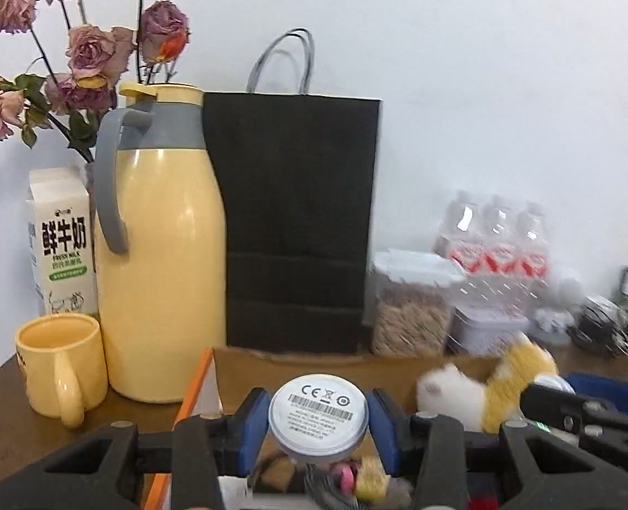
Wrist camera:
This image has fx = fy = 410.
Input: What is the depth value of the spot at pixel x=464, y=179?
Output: Looks like 24.2 in.
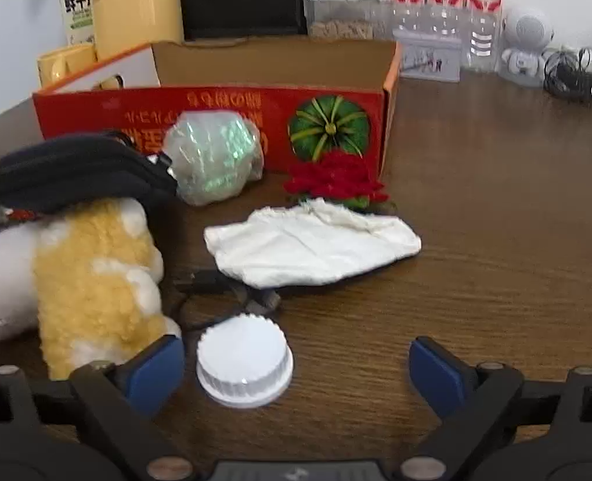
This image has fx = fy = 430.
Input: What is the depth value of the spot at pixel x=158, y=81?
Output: Looks like 21.7 in.
